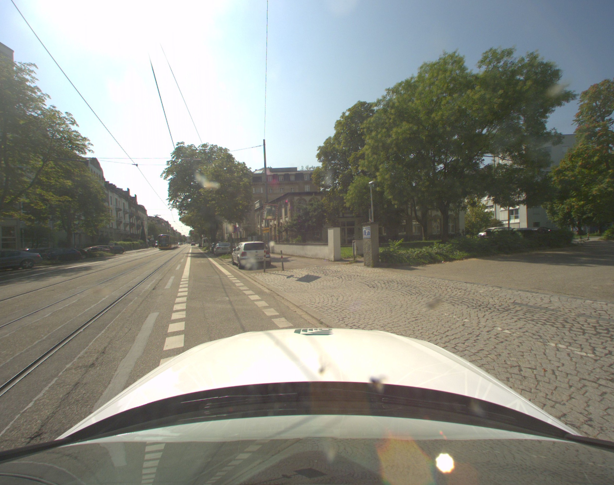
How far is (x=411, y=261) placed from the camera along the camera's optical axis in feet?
32.5

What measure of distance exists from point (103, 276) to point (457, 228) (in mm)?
38803

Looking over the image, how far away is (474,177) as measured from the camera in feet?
48.3

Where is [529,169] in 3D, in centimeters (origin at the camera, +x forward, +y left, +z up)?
(1638, -1595, 514)

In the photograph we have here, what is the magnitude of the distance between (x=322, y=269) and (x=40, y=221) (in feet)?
123

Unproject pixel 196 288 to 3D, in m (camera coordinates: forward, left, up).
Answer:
(7.43, 3.48, -1.42)

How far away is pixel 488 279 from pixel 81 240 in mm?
62444

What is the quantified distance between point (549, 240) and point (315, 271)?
1746cm

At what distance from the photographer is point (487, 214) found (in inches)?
1864

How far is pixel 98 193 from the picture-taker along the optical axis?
1111 inches

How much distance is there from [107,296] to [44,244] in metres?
40.0

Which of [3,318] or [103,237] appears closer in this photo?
[3,318]

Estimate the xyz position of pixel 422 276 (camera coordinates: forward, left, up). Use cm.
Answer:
(776, -387, -111)

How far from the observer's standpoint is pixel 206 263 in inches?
649

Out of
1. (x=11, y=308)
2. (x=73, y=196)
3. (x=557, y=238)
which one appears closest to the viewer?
(x=11, y=308)

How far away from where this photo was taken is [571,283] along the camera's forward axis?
5.69 metres

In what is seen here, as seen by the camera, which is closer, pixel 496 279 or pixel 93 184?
pixel 496 279

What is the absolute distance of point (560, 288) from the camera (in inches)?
208

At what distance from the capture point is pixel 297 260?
14.5m

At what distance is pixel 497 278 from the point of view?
22.2 ft

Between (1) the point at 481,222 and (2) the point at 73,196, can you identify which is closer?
(2) the point at 73,196

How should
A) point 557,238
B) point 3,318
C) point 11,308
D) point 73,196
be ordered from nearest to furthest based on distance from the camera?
point 3,318
point 11,308
point 557,238
point 73,196

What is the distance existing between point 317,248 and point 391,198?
614 cm
